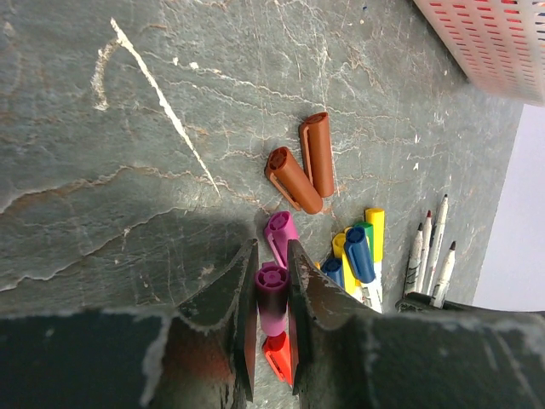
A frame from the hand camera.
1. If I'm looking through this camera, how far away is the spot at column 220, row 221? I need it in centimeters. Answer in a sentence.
The depth of the spot at column 220, row 221 is 13.5cm.
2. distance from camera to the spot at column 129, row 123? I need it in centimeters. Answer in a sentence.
Relative to the camera, the spot at column 129, row 123 sits at a depth of 10.1cm.
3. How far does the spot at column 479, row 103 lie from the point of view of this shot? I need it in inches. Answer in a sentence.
From the viewpoint of this photo, the spot at column 479, row 103 is 15.7in away.
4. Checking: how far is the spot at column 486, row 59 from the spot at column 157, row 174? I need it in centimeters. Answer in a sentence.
The actual distance between the spot at column 486, row 59 and the spot at column 157, row 174 is close to 26.1cm.
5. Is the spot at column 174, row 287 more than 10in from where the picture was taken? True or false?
False
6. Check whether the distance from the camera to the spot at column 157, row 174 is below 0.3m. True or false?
True
